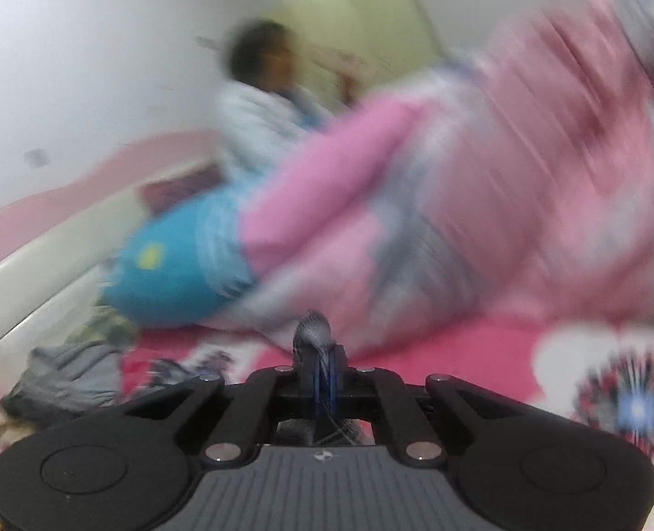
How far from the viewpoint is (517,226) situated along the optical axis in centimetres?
33.6

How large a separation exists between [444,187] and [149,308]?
60.0cm

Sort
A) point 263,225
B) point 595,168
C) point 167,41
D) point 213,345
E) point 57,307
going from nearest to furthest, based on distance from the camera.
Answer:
point 595,168, point 263,225, point 213,345, point 57,307, point 167,41

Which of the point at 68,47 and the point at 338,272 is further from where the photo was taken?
the point at 68,47

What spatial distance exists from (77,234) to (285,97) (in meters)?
0.839

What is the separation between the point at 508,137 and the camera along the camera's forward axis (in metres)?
0.321

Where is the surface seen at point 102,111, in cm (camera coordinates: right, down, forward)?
(-95.4, -66.1, 112.7)

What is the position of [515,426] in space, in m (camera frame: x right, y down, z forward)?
(0.044, 0.037, 0.064)

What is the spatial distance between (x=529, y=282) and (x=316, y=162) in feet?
1.113

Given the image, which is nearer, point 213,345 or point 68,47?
point 213,345

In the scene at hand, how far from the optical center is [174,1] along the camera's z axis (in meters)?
1.464

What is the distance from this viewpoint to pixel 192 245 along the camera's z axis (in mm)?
558

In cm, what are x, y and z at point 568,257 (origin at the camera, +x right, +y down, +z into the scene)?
(25.0, -0.9, 29.3)

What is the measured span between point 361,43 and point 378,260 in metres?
1.880

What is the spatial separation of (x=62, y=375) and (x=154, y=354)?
0.235m

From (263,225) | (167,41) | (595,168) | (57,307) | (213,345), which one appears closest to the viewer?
(595,168)

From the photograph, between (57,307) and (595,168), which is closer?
(595,168)

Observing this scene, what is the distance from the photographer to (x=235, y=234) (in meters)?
0.522

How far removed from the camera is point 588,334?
282mm

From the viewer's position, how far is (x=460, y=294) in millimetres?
375

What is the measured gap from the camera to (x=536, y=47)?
0.977 ft

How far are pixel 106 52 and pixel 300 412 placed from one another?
1806 mm

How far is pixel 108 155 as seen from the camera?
113.1cm
